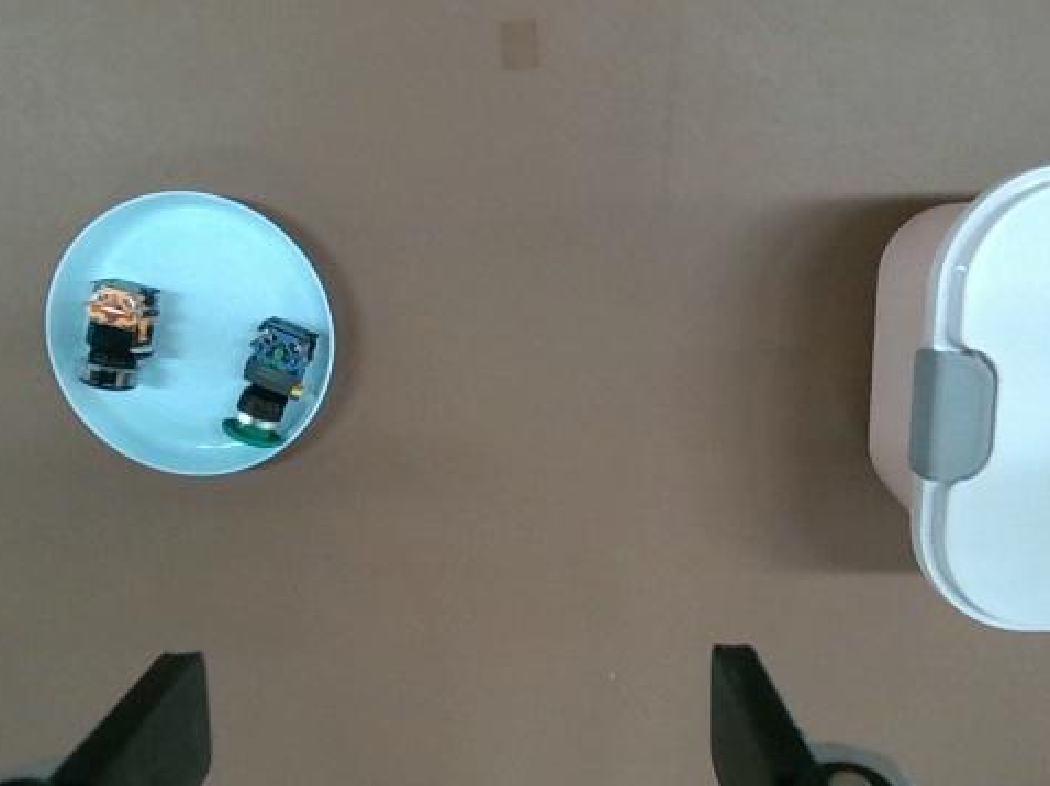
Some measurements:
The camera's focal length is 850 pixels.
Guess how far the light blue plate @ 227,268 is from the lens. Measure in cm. 54.7
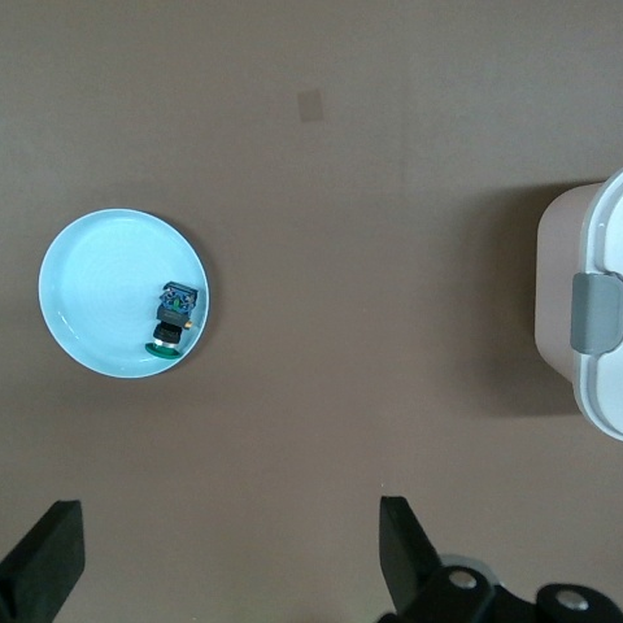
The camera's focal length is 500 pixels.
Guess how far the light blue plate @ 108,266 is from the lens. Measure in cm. 54.7
